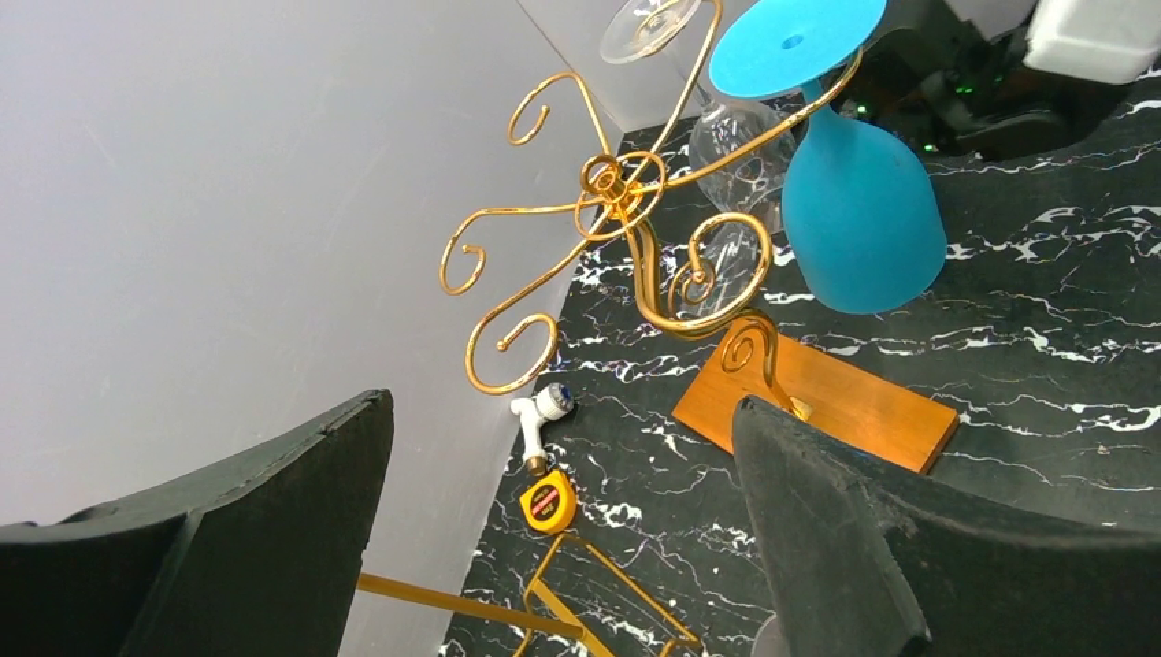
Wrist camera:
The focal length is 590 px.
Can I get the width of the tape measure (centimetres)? 6.0 cm
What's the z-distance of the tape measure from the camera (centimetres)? 62.9 cm
